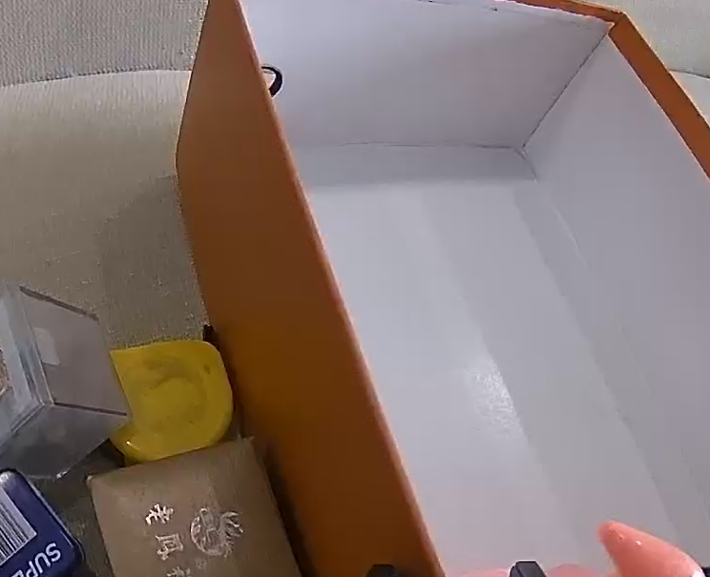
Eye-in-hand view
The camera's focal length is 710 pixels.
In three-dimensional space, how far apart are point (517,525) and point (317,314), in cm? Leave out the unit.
15.1
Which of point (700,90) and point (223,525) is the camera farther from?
point (700,90)
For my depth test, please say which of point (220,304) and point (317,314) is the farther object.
point (220,304)
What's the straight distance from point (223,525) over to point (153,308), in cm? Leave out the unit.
11.5
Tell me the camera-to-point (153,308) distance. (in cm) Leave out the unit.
29.5
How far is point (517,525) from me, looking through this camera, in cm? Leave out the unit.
27.3
